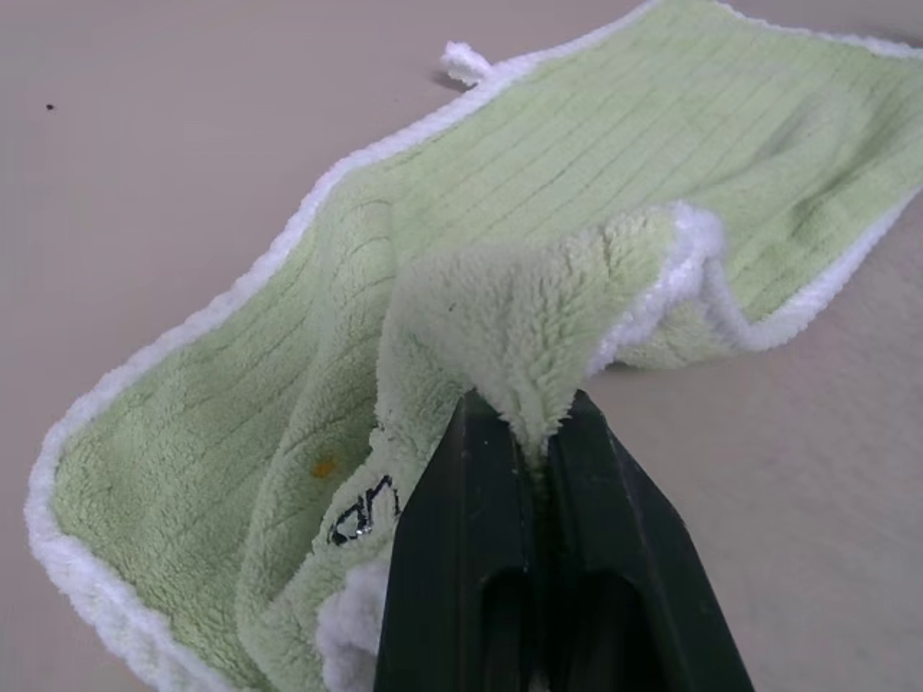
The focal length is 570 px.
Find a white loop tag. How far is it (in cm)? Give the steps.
Position in the image: (466, 59)
Edges: (453, 78), (475, 52)
Size in the image = sqrt((475 - 453)^2 + (78 - 52)^2) = 34 px
Physical size ≈ 1.2 cm
Depth = focal length * physical size / size in the image = 570 * 1.2 / 34 = 20.1 cm
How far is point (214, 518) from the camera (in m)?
0.114
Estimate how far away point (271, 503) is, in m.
0.112
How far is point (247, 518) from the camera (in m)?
0.115
